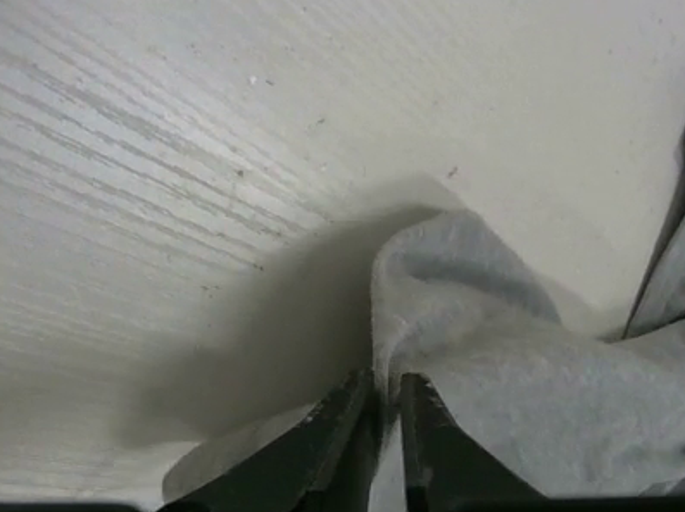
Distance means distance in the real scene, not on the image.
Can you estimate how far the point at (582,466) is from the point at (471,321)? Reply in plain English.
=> Roughly 9.7 cm.
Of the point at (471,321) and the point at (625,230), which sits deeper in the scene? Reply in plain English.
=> I think the point at (625,230).
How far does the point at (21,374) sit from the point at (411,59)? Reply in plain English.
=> roughly 13.3 cm
